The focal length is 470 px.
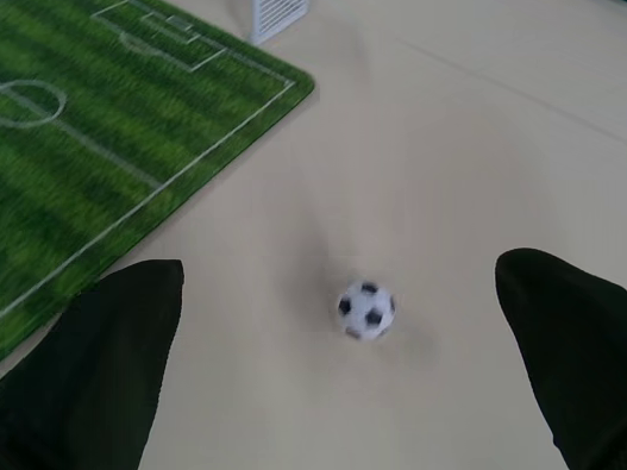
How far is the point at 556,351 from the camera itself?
7.8 centimetres

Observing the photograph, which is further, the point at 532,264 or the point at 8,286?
the point at 8,286

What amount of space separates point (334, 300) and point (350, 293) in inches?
0.44

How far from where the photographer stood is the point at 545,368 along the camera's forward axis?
82 mm

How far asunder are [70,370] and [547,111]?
1.044 ft

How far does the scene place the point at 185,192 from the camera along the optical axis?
211 mm

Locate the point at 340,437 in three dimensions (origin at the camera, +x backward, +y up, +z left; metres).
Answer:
(-0.158, -0.068, -0.009)

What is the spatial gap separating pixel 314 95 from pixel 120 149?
112 mm

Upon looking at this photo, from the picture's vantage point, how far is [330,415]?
0.16 m

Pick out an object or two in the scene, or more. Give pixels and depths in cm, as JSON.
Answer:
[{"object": "ball", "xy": [364, 307], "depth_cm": 17.6}]

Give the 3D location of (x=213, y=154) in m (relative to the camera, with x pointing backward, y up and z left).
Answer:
(-0.229, 0.039, 0.048)

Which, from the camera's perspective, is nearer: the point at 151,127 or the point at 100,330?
the point at 100,330

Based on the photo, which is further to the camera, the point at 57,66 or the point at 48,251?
the point at 57,66

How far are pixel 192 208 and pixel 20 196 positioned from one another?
0.07m

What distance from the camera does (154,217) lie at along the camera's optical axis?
7.81 inches

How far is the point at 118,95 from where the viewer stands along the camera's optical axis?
0.798 ft

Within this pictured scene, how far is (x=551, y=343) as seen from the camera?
8.0 centimetres

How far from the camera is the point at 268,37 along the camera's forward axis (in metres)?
0.30
